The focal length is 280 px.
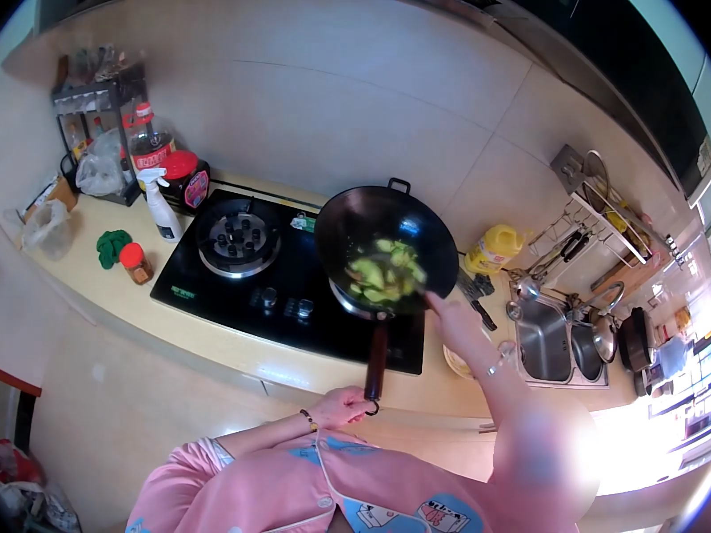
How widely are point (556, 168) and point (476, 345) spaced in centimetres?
56.1

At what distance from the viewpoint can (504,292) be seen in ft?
3.001

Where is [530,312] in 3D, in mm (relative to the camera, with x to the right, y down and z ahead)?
(880, 229, 1164)

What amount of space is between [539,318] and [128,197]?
1799 millimetres

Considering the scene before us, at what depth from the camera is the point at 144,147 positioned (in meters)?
0.556

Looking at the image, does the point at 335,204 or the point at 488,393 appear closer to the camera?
the point at 488,393

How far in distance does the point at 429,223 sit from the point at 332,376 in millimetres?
464

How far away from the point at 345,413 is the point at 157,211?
0.667 meters

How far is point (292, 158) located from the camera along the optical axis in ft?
2.647

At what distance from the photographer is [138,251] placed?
0.540m

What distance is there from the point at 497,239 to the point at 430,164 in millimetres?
321

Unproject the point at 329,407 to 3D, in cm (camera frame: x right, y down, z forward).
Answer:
(-3.9, 21.8, 38.4)

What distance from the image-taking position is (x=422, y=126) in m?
0.618

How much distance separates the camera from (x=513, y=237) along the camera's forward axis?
771mm

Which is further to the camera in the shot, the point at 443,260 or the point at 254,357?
the point at 443,260

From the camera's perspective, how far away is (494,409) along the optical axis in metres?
0.348

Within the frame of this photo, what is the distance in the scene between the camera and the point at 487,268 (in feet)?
2.859

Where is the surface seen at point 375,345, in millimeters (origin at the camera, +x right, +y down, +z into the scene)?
(37, 146, 495)

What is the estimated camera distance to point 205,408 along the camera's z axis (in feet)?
3.089

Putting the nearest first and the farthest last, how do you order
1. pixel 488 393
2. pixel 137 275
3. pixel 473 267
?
pixel 488 393 < pixel 137 275 < pixel 473 267

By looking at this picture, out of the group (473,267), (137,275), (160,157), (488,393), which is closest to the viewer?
(488,393)

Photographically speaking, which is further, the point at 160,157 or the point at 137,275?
the point at 160,157

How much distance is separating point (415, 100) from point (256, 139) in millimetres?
496
